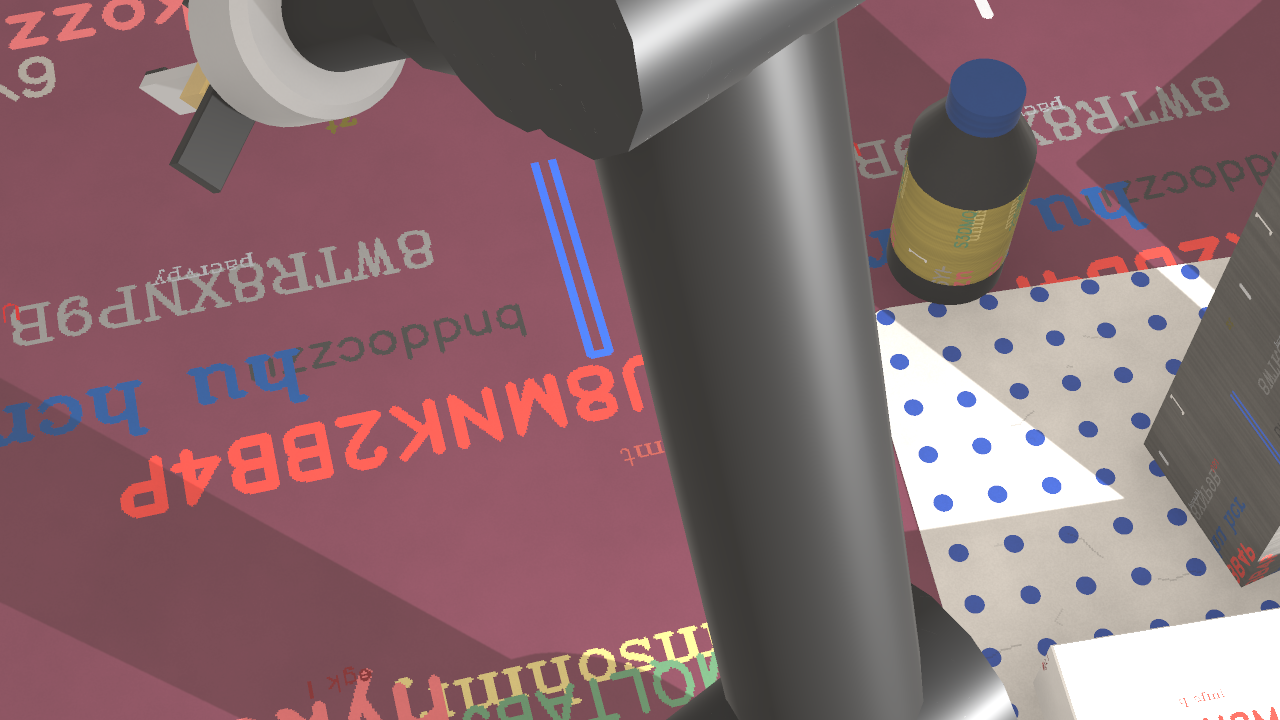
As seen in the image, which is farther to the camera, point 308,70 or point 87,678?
point 87,678

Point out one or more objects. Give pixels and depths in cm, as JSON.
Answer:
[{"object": "bottle", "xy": [963, 186], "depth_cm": 80.4}]

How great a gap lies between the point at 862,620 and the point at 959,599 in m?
0.28

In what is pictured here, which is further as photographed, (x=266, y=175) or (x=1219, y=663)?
(x=266, y=175)

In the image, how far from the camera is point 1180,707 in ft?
2.40

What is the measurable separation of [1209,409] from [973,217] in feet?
0.40

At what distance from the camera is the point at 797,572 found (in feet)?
1.65

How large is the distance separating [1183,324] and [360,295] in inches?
14.11

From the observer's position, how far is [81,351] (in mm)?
849

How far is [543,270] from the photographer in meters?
0.88

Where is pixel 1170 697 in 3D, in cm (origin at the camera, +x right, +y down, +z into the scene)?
(19.5, 12.4, 73.5)

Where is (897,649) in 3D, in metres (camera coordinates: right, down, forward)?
(0.070, 0.079, 0.543)

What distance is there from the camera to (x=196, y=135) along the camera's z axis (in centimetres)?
68.2

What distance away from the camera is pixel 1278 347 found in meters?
0.71

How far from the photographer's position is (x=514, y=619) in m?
0.79

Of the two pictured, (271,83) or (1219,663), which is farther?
(1219,663)

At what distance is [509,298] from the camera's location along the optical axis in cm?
86.9

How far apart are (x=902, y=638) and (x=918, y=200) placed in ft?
1.04
